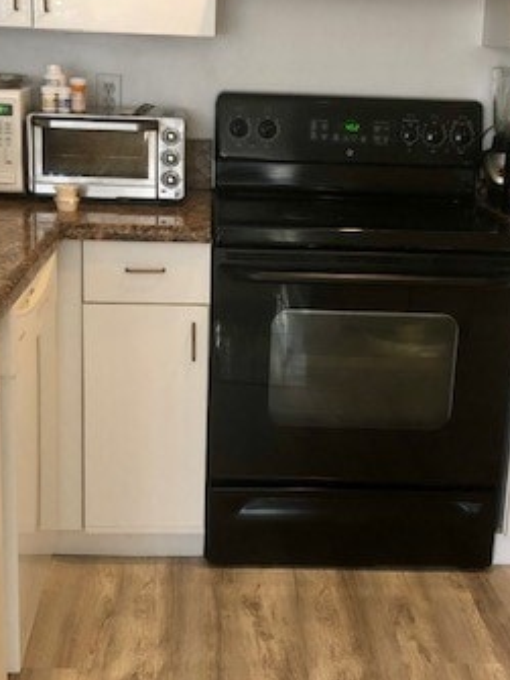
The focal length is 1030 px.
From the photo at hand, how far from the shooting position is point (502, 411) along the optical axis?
2692mm

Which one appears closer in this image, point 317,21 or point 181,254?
point 181,254

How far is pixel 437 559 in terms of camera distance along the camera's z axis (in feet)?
9.15

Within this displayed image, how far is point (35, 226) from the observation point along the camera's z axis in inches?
95.5

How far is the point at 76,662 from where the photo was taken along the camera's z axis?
7.56ft

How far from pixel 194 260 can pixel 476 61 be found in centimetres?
119

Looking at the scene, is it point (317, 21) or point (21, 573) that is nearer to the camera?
point (21, 573)

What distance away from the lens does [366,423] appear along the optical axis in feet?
8.80

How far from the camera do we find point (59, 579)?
8.80ft

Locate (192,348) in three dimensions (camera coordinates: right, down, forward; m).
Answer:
(-0.16, 0.02, 2.63)

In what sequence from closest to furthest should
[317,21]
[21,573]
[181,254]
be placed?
1. [21,573]
2. [181,254]
3. [317,21]

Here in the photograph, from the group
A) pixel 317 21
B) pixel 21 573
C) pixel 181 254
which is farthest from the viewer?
pixel 317 21

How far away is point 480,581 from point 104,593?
1.00 m

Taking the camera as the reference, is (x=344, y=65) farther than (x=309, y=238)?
Yes

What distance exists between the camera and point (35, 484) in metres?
2.32

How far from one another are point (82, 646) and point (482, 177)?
1775 millimetres

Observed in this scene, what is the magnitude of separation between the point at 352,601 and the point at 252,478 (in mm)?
410

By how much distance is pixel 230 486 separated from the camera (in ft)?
8.95

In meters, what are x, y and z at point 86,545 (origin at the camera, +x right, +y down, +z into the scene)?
(-0.46, 0.56, 2.80)

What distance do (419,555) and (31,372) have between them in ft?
3.96

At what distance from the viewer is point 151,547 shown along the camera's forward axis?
111 inches

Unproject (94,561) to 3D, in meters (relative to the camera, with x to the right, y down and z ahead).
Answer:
(-0.44, 0.60, 2.79)

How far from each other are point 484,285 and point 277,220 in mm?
547
